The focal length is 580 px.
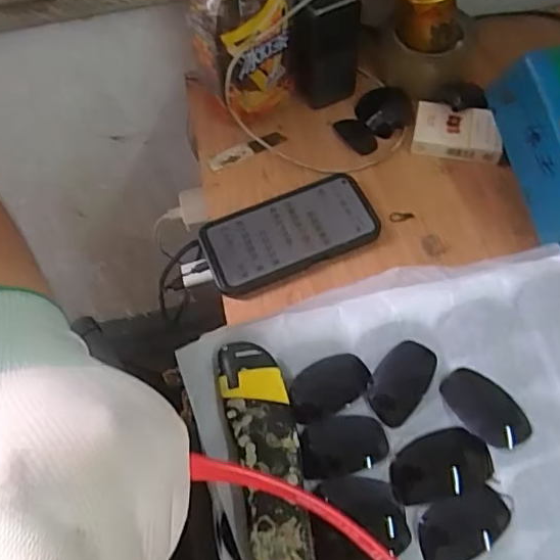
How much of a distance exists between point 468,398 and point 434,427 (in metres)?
0.039

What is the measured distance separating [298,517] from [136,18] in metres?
0.504

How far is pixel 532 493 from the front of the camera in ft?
1.121

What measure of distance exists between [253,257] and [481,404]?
0.249 metres

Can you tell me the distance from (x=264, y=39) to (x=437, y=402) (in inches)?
14.44

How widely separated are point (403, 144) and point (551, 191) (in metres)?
0.175

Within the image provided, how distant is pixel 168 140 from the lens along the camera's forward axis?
780 mm

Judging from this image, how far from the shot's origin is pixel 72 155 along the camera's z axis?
794 millimetres

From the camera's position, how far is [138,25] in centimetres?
59.3

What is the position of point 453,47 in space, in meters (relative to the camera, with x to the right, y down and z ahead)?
(0.190, -0.257, 0.612)

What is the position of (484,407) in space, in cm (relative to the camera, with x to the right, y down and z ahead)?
(13.4, 8.1, 38.2)

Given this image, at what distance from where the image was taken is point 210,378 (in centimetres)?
36.4

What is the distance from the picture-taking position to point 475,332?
1.259ft

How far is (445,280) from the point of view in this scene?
0.406 meters

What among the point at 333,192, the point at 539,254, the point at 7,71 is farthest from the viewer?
the point at 7,71

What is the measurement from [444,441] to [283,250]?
9.12 inches

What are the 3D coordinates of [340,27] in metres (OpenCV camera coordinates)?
(0.061, -0.254, 0.555)

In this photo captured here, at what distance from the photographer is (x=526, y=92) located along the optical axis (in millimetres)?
478

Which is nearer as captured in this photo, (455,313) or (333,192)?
(455,313)

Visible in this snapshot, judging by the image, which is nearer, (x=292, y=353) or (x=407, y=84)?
(x=292, y=353)

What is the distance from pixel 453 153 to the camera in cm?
59.1

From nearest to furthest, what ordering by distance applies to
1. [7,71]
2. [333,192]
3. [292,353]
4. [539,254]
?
[292,353] → [539,254] → [333,192] → [7,71]

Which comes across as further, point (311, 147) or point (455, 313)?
point (311, 147)
